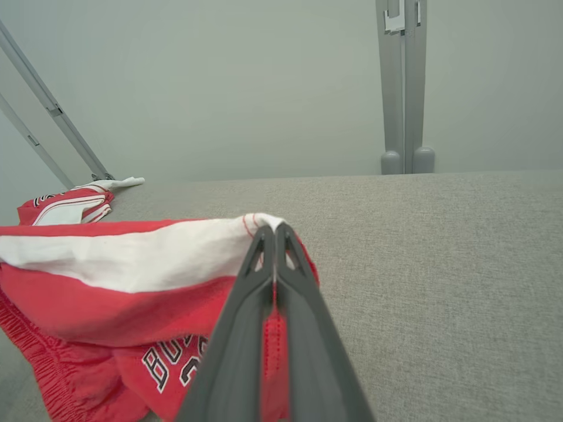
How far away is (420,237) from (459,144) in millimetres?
421

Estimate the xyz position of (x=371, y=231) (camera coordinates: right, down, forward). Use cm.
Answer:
(8.9, 2.0, 29.1)

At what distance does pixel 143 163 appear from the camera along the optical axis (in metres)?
0.94

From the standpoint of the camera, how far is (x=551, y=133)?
521 mm

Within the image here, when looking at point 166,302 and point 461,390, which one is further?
point 461,390

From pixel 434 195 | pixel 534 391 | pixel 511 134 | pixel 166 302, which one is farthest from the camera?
pixel 511 134

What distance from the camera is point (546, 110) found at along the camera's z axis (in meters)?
0.50

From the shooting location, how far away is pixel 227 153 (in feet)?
2.60

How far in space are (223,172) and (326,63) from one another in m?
0.42

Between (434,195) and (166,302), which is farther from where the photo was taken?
(434,195)

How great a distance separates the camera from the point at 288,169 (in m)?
0.76

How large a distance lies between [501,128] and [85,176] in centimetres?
121.4

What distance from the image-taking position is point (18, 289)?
0.658 feet

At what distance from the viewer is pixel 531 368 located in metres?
0.17

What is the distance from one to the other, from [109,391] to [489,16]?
0.67 m

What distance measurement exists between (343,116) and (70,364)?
23.51 inches

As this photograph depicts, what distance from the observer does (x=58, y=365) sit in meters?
0.20

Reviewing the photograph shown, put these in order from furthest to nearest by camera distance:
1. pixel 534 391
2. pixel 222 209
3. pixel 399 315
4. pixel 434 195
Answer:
pixel 222 209
pixel 434 195
pixel 399 315
pixel 534 391

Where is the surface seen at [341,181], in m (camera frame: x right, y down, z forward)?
(0.080, -0.039, 0.389)

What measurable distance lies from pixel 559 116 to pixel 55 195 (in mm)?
893

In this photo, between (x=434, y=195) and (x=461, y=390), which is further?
(x=434, y=195)

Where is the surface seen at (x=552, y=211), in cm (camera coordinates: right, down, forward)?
(24.0, 0.0, 26.3)

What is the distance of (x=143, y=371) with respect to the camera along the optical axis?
16.9 centimetres
